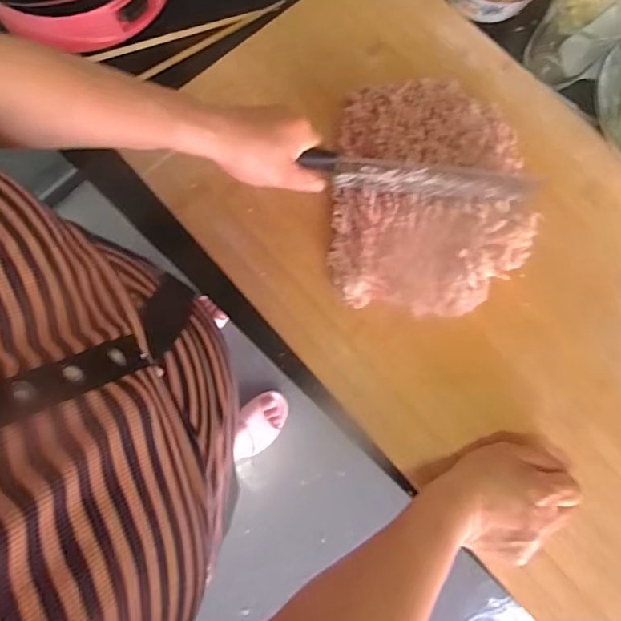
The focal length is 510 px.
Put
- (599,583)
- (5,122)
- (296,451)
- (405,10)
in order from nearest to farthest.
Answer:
(5,122) < (599,583) < (405,10) < (296,451)

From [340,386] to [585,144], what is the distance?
361 millimetres

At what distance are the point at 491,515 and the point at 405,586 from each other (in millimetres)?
120

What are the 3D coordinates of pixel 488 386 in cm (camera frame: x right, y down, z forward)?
(16.7, 6.3, 49.7)

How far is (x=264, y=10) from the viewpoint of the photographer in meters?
0.543

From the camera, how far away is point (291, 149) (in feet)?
1.282

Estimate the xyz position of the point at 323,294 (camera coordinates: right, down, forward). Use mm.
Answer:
(14, -23, 505)

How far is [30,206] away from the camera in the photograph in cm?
28.5

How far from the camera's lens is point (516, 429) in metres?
0.493

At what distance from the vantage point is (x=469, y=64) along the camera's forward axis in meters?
0.526

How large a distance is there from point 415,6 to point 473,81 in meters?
0.113

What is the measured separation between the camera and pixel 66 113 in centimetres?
32.9

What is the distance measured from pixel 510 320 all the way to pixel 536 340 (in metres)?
0.030

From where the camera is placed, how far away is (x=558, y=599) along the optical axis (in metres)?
0.487

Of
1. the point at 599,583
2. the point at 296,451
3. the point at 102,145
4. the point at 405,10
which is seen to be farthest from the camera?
the point at 296,451

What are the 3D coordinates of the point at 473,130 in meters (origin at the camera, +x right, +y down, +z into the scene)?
(0.166, -0.186, 0.488)

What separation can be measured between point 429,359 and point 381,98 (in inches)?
10.54

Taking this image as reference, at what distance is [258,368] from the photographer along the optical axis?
3.915 ft

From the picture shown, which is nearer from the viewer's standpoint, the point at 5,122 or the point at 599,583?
the point at 5,122

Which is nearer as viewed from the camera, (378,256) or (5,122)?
(5,122)

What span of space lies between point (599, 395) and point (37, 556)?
464 millimetres

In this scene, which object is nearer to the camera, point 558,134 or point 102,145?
point 102,145

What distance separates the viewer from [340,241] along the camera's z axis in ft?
1.646
